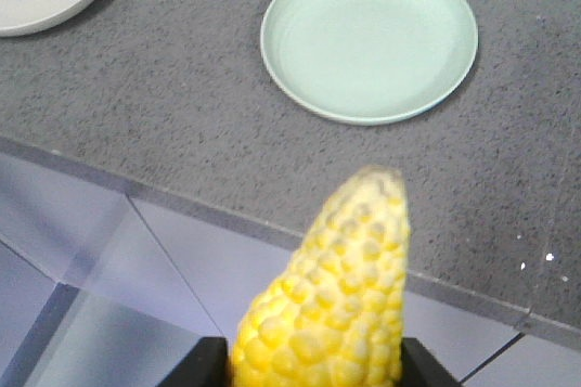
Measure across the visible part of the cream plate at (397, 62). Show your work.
Physical size ≈ 18.7 cm
Edges: (265, 62), (472, 62)
Apparent size = 472 − 265 = 207 px
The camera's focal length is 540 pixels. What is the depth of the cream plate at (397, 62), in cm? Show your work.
Depth = focal length × physical size ÷ apparent size = 540 × 18.7 ÷ 207 = 48.8 cm
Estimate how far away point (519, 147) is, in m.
0.46
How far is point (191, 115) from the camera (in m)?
0.50
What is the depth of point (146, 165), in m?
0.48
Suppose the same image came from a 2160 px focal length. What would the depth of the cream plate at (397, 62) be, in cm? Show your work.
Depth = focal length × physical size ÷ apparent size = 2160 × 18.7 ÷ 207 = 195.1 cm
